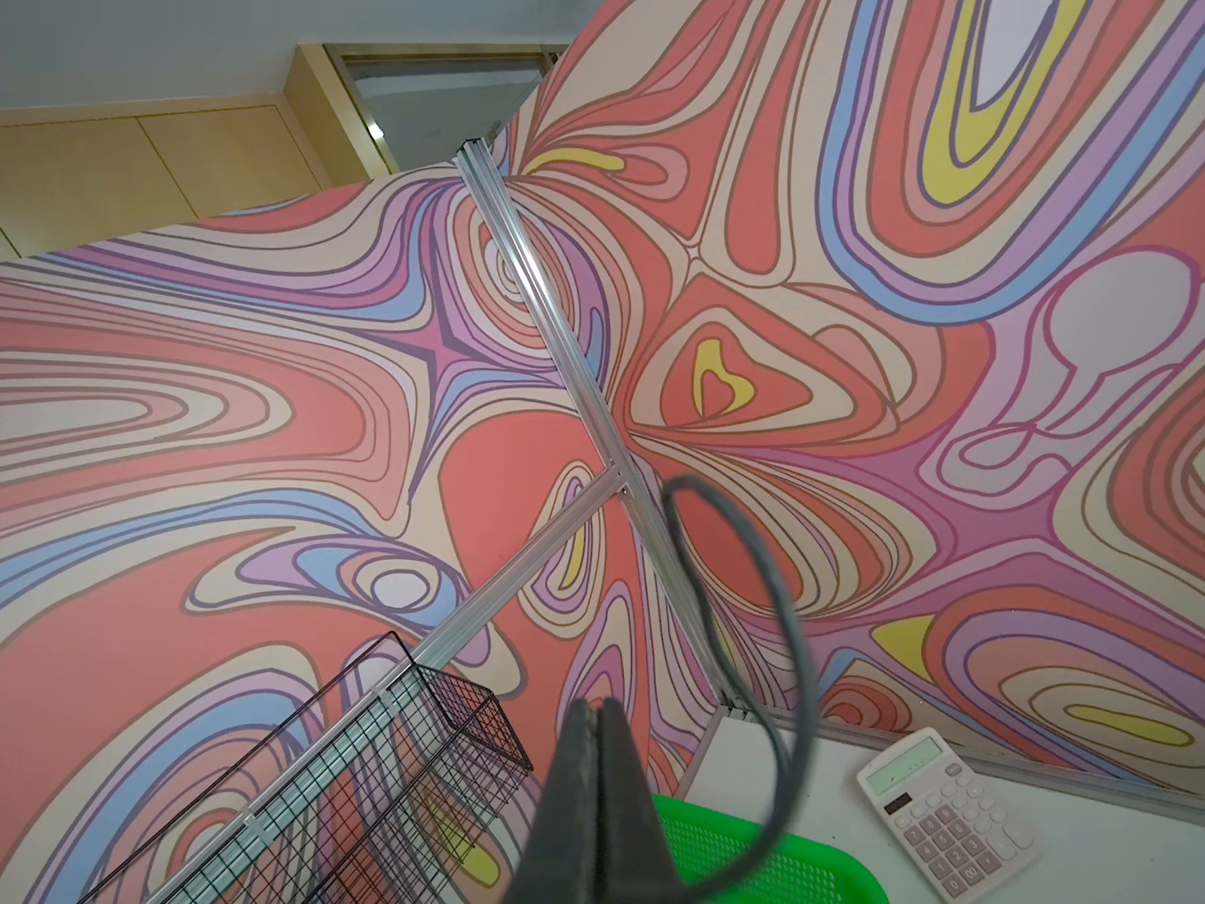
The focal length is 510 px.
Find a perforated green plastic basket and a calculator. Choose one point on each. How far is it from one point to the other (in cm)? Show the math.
Perforated green plastic basket: pixel (809, 871), depth ≈ 54.9 cm
Calculator: pixel (971, 842), depth ≈ 55.3 cm
Offset in the image plane ≈ 18.0 cm
Depth offset = 55.3 − 54.9 = 0.4 cm
Total distance = √(offset in the image plane² + depth offset²) = √(18.0² + 0.4²) = 18.0 cm
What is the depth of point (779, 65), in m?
0.47
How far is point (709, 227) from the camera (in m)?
0.57
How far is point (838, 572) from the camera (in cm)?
68.2
